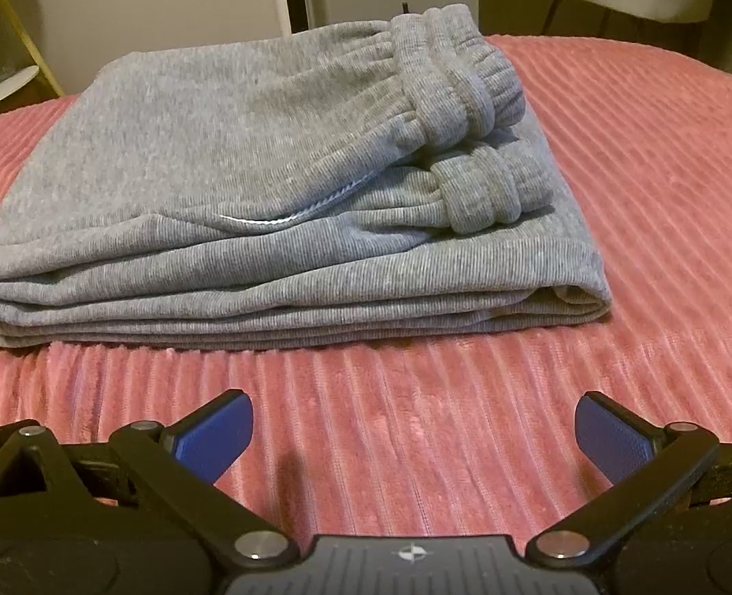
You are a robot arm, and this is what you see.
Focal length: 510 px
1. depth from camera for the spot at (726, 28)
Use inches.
40.9
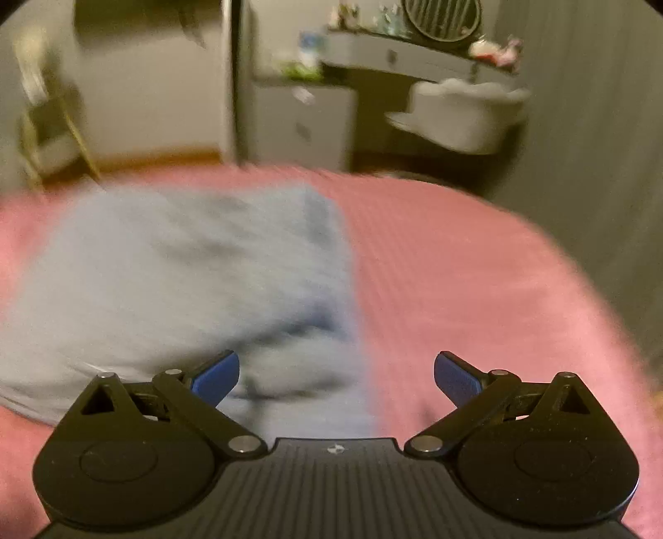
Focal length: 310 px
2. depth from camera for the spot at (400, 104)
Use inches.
45.4
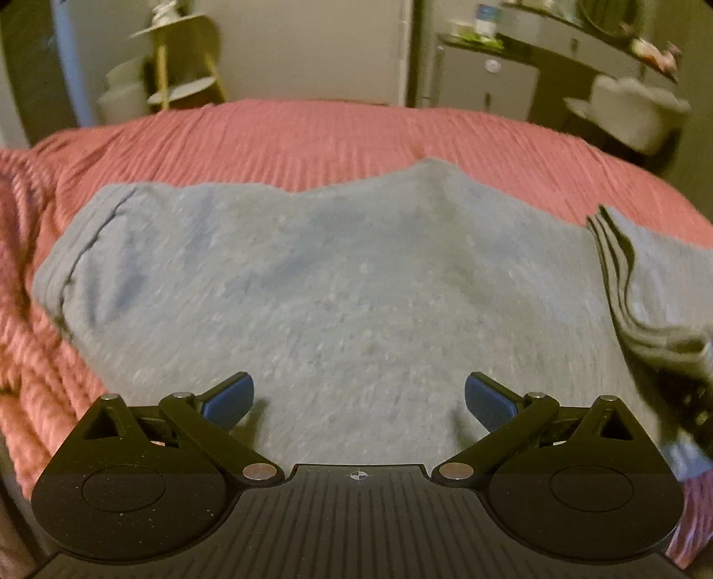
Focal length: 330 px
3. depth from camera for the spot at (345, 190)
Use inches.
10.8
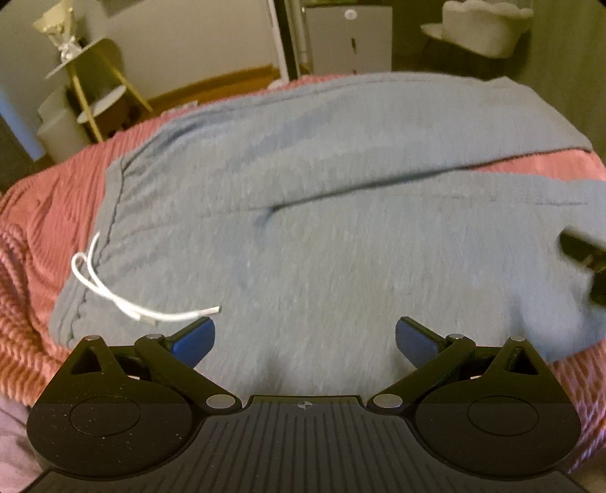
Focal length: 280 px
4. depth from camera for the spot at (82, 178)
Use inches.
16.5
